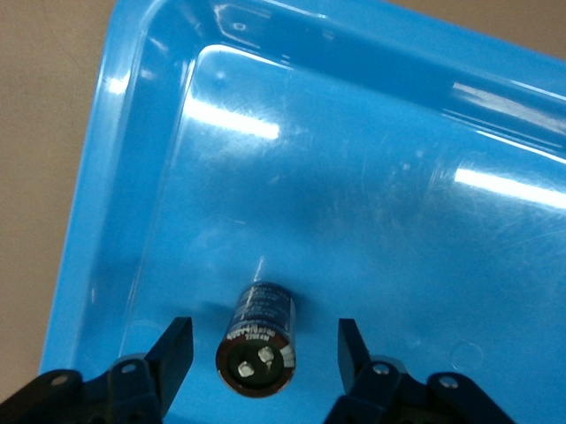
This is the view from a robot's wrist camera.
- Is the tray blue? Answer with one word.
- Yes
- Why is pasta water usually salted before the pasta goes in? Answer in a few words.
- To season the pasta
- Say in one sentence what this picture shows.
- A dark cylindrical capacitor lies in a shiny blue tray, with two black gripper fingers reaching in from the bottom edge.
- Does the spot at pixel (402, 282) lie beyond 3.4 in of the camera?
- yes
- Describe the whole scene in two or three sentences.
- A glossy blue plastic tray sits on a brownish surface and fills most of the view, with bright light reflections on it. A dark cylindrical component with two metal terminals on its end lies in the tray. Two black gripper fingers are at the bottom of the picture, one on each side of the component.
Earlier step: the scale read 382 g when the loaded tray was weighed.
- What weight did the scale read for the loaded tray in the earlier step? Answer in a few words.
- 382 g
